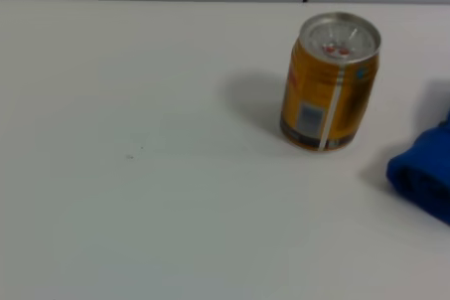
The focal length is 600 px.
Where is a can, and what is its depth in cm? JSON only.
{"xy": [330, 80], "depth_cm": 44.9}
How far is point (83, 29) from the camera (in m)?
0.611
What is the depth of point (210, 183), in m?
0.482
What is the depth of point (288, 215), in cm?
46.2
